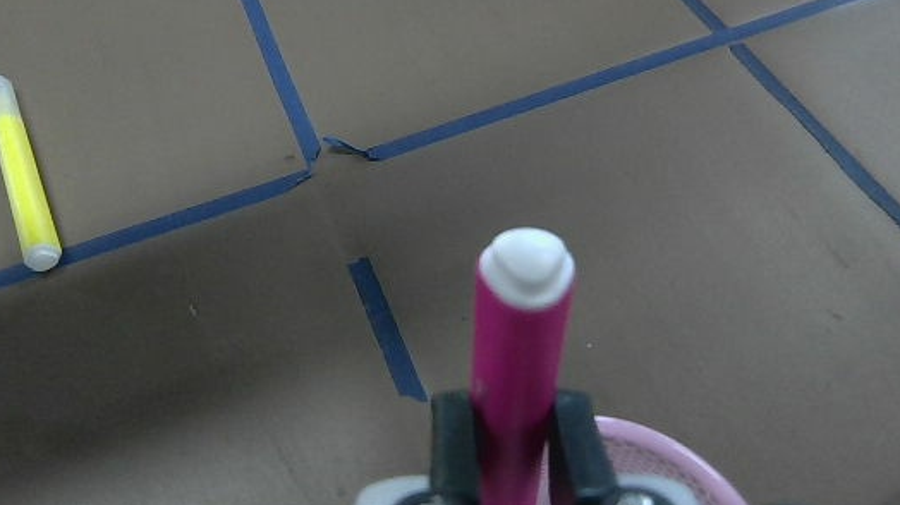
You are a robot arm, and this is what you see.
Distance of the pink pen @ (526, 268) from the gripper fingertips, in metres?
0.055

